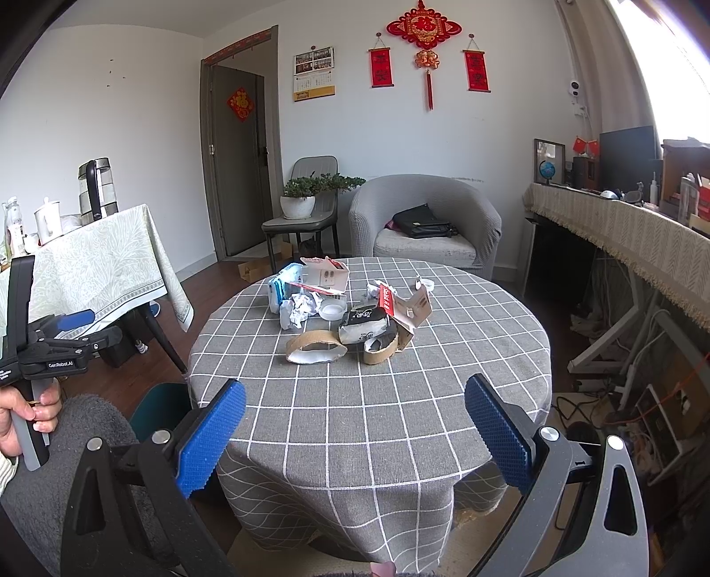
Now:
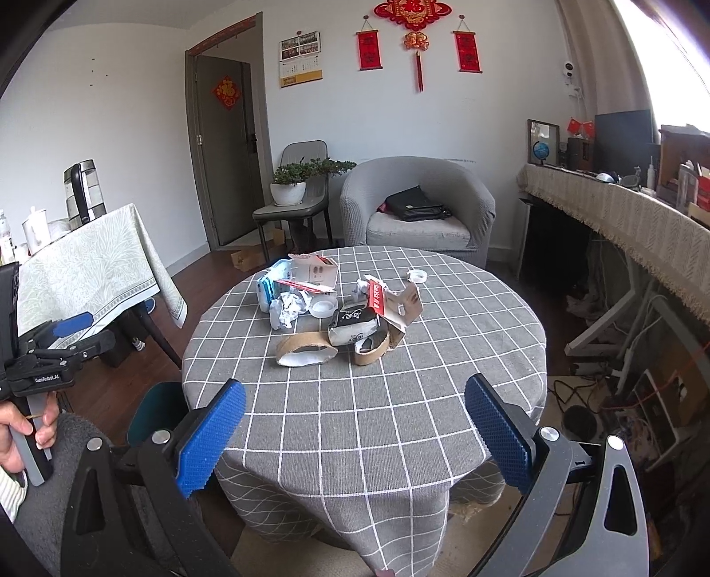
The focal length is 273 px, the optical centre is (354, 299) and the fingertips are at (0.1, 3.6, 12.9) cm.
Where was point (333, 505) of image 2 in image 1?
[339, 498]
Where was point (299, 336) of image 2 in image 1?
[309, 334]
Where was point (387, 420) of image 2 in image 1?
[395, 416]
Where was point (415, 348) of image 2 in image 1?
[423, 350]
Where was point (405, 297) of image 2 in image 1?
[414, 302]
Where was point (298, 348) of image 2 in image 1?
[308, 345]
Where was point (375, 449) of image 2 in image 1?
[383, 443]
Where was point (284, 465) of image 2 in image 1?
[290, 457]
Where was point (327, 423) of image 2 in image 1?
[335, 418]
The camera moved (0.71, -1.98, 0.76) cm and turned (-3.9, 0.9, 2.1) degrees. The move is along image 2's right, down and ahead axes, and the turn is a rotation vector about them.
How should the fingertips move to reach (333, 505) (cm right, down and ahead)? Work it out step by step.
Match in image 1: (339, 498)
Lens distortion: too large to triangulate
Estimated depth ≈ 15.7 cm
Right of the camera ≈ -1.5 cm
Down from the camera ≈ 15.1 cm
From the fingertips = (right, down, depth) - fingertips = (-1.5, 15.1, 15.7) - (0.1, 3.6, 12.9) = (-1.6, 11.5, 2.8) cm
Is that point where the fingertips would close? no
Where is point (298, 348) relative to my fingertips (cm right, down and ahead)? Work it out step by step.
Match in image 1: (308, 345)
Lens distortion: small
Without the rotation = (308, 345) rotated by (3.9, -0.9, -2.1) degrees = (305, 328)
Parallax in y = 328 - 348 = -20 px
Pixels from centre = 328 - 299 = 29 px
Depth = (focal length · move down - pixels from centre · move ahead) / parallax = (273 · (-1.98) - 29 · 0.76) / (-20) = (-540.54 - 22.04) / (-20) = -562.58 / (-20) = 28.1 cm
Right of the camera ≈ -5.9 cm
Down from the camera ≈ 5.2 cm
From the fingertips = (right, down, depth) - fingertips = (-5.9, 5.2, 28.1) - (0.1, 3.6, 12.9) = (-6.0, 1.6, 15.2) cm
Is that point where the fingertips would close? no
